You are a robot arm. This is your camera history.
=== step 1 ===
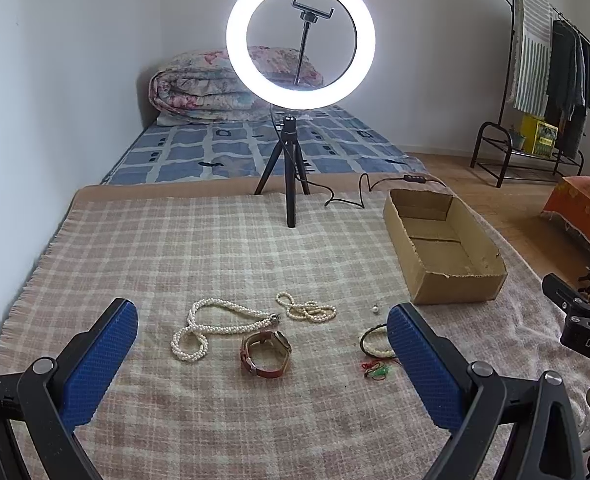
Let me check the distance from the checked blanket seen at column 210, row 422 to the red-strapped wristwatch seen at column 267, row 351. The estimated distance from the red-strapped wristwatch seen at column 267, row 351 to the checked blanket seen at column 210, row 422 is 11.3 centimeters.
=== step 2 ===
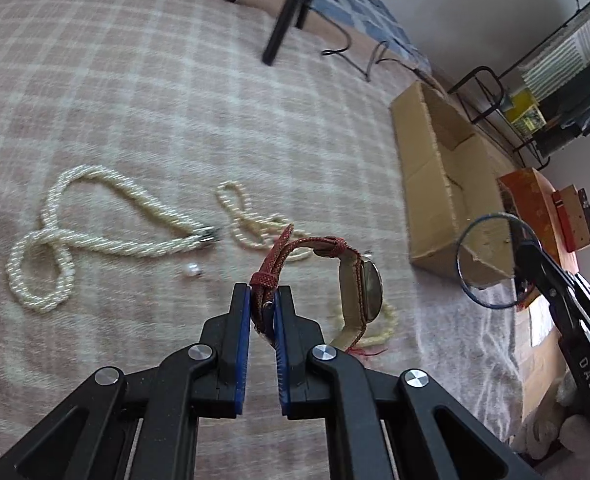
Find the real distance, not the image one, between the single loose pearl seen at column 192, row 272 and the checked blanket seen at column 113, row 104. The estimated distance from the checked blanket seen at column 113, row 104 to the single loose pearl seen at column 192, row 272 is 14.7 centimeters.
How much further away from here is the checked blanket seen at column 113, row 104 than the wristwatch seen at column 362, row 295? How much farther the checked blanket seen at column 113, row 104 is than the wristwatch seen at column 362, row 295 from the camera: 5.4 centimeters.
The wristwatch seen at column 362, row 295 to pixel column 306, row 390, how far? The direct distance between the wristwatch seen at column 362, row 295 and pixel column 306, row 390 works out to 6.8 centimeters.
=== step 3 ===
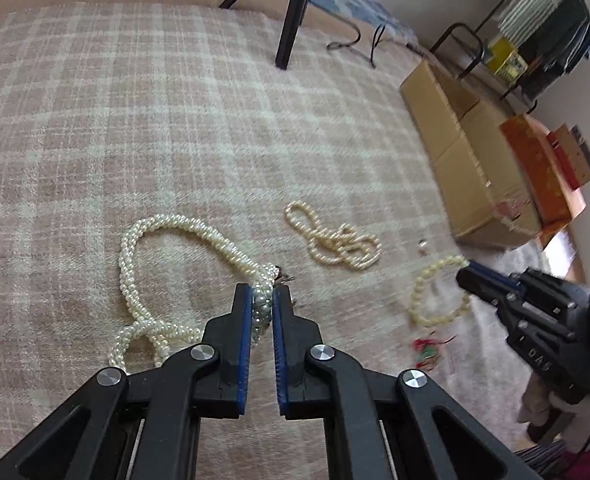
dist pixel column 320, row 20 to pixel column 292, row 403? Taking depth into account, pixel column 320, row 20 and pixel column 292, row 403 are 51.6 centimeters apart.
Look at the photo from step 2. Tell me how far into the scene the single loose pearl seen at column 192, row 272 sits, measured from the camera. From where the picture was taken, the single loose pearl seen at column 192, row 272 is about 18.3 centimeters away.
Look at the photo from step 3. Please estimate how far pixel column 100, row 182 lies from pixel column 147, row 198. The distance separating pixel column 100, row 182 and pixel column 147, row 198 is roughly 3.5 centimeters.
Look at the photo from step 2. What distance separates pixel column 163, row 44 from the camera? Pixel column 163, row 44 sits 23.1 centimeters from the camera.
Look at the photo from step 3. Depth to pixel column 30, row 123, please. Pixel column 30, row 123 sits 14.7 centimeters from the camera.
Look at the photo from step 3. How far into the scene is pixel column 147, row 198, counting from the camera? Pixel column 147, row 198 sits 17.7 centimeters from the camera.
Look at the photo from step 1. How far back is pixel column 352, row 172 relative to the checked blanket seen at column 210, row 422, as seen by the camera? Pixel column 352, row 172 is farther from the camera than the checked blanket seen at column 210, row 422 by 57.1 centimeters.
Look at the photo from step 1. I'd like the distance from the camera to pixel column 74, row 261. Pixel column 74, row 261 sits 41.9 centimeters from the camera.
